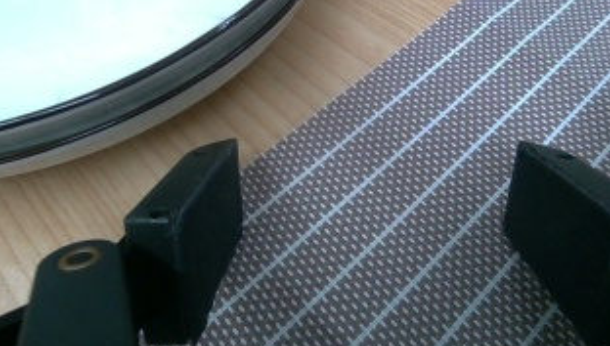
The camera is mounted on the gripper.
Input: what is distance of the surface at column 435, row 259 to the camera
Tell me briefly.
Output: The camera is 0.100 metres from the surface at column 435, row 259.
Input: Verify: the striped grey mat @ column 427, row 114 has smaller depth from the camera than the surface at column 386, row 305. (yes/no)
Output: No.
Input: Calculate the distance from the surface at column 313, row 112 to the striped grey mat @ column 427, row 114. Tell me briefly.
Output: They're about 0.032 metres apart.
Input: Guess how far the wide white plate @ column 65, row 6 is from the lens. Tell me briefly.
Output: 0.134 metres or so.
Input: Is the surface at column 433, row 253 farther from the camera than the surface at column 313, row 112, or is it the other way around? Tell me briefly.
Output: the surface at column 313, row 112
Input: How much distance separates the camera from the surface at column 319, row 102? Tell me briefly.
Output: The surface at column 319, row 102 sits about 0.123 metres away.
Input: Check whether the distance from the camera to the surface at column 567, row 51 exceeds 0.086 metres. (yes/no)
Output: Yes.
